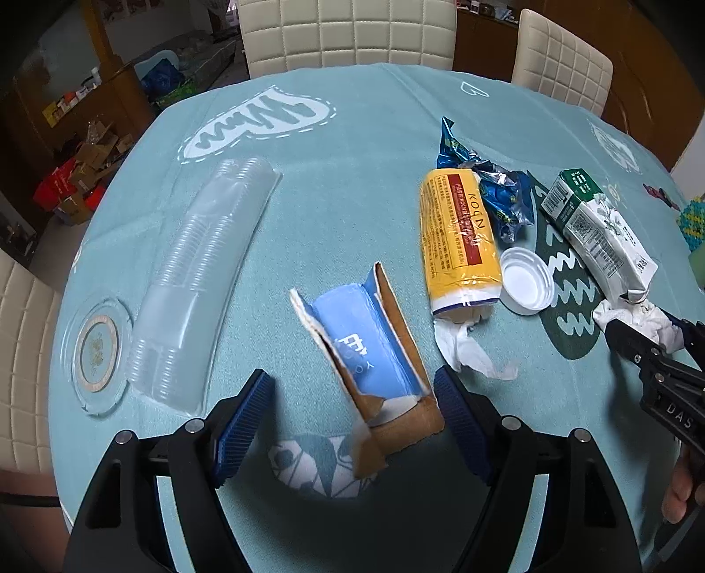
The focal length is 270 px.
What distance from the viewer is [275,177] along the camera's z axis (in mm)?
178

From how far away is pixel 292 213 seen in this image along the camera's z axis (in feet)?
0.539

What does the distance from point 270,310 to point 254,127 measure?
7.95 inches

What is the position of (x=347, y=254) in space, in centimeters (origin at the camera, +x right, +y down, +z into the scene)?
(-0.3, -2.5, 15.1)

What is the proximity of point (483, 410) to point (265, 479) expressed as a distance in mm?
100

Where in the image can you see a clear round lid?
(97, 352)

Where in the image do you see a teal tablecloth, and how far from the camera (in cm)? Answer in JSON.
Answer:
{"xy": [352, 184], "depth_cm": 17.4}

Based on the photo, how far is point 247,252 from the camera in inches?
6.03

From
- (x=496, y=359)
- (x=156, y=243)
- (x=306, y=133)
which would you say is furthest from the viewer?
(x=306, y=133)

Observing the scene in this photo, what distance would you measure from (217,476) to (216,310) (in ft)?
0.306

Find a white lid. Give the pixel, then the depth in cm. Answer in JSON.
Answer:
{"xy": [528, 279], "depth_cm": 13.9}

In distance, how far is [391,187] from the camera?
173 mm

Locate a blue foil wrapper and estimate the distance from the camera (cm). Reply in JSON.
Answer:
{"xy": [498, 193], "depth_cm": 14.3}

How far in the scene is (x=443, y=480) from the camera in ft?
0.329

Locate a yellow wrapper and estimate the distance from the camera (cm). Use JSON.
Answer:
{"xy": [458, 238], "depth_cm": 11.7}

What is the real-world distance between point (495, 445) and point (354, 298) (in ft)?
0.317

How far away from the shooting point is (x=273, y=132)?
209 mm

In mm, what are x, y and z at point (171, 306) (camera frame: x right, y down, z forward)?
(-94, 4, 118)

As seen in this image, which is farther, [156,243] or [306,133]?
[306,133]

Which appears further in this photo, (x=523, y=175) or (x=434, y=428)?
(x=523, y=175)

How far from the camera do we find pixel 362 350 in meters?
0.127

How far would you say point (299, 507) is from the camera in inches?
3.78
